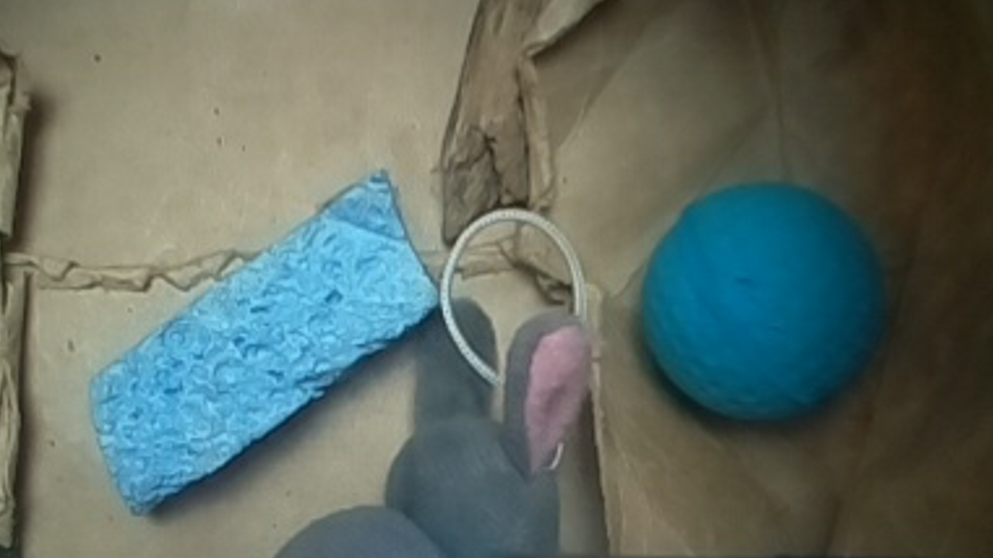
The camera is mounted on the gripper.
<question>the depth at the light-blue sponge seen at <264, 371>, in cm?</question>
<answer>Roughly 15.3 cm</answer>
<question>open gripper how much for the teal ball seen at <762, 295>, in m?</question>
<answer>Roughly 0.040 m</answer>
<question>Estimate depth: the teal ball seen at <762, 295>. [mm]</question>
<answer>Roughly 140 mm</answer>
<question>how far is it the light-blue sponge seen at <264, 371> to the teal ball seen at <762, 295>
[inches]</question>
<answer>Roughly 3.4 in</answer>
